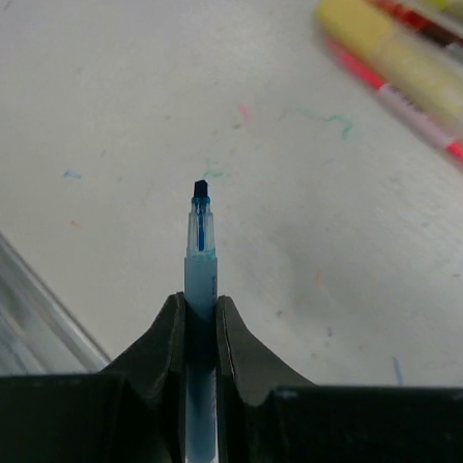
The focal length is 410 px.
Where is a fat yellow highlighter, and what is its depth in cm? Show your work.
Location: (360, 28)
Edge pixels: (391, 84), (421, 47)
Size in pixels = √((421 - 391)² + (84 - 47)²) = 48 px
Real size ≈ 2.5 cm
Depth = focal length · real size / size in pixels = 410 · 2.5 / 48 = 21.4 cm
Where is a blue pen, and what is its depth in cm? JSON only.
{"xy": [198, 354], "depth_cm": 12.6}
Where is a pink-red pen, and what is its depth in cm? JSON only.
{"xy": [443, 140], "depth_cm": 21.7}
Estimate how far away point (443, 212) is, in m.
0.224
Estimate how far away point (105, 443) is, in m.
0.039
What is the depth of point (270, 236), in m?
0.258
